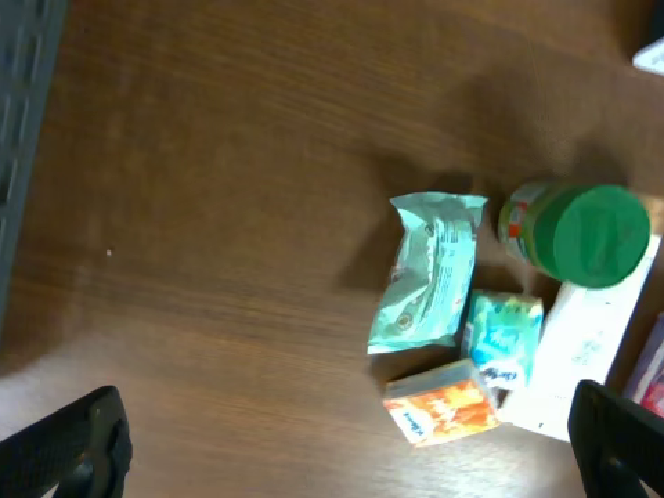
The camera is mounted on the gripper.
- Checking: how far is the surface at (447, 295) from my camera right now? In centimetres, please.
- 31.5 centimeters.
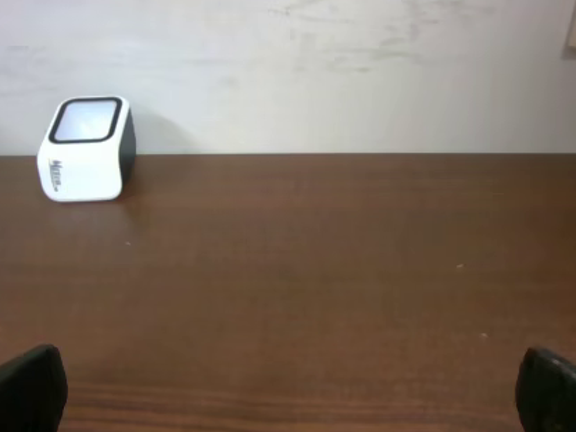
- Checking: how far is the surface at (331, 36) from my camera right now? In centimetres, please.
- 55.1 centimeters.
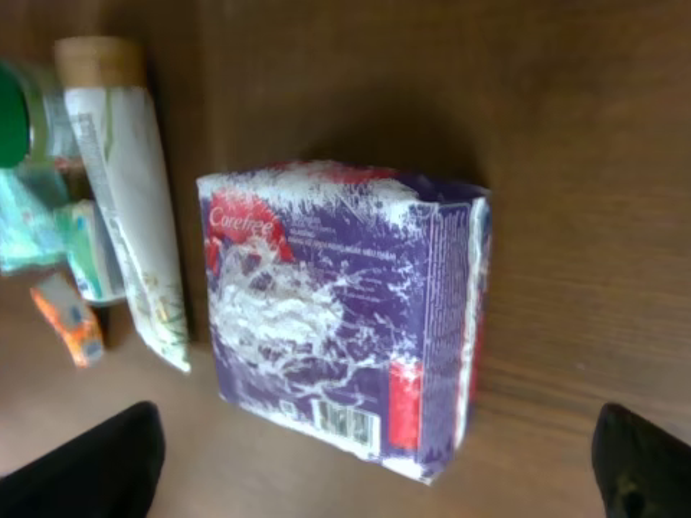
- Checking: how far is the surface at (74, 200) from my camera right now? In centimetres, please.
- 40.2 centimeters.
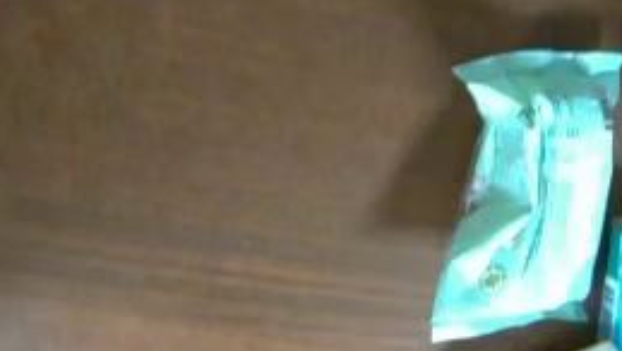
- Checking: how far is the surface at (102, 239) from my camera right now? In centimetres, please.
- 35.3 centimeters.
